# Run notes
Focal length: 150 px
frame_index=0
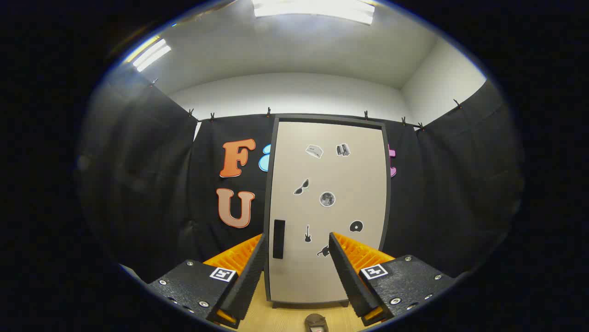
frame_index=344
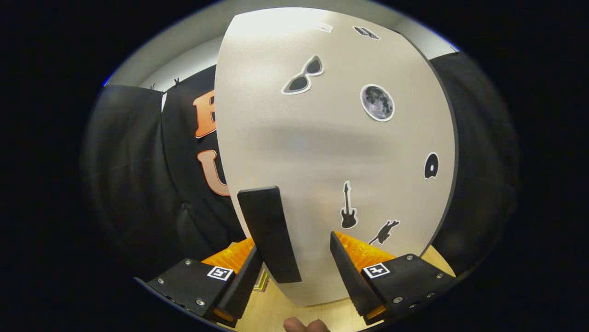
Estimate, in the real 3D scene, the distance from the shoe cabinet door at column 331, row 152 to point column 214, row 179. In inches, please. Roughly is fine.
roughly 27 in
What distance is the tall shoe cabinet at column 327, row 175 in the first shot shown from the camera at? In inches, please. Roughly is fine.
Somewhere near 16 in.
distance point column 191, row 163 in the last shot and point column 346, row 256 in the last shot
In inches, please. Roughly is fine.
It's about 33 in.
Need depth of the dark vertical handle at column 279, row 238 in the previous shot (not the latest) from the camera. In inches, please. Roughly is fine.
Depth: 14 in.
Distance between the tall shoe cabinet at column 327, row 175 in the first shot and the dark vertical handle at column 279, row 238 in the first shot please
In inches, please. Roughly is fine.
That's roughly 9 in.
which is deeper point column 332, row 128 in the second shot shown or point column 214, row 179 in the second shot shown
I think point column 214, row 179 in the second shot shown.
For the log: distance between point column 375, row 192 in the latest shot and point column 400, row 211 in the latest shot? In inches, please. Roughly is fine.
It's about 2 in.
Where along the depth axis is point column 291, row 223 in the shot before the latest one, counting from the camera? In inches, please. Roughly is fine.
Close to 15 in.
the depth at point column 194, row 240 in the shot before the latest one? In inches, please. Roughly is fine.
Around 30 in.
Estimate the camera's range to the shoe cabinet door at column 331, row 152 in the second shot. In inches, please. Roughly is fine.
It's 5 in away.
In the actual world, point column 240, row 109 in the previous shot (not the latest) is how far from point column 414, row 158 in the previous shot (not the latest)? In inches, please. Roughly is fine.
Best guess: 64 in.
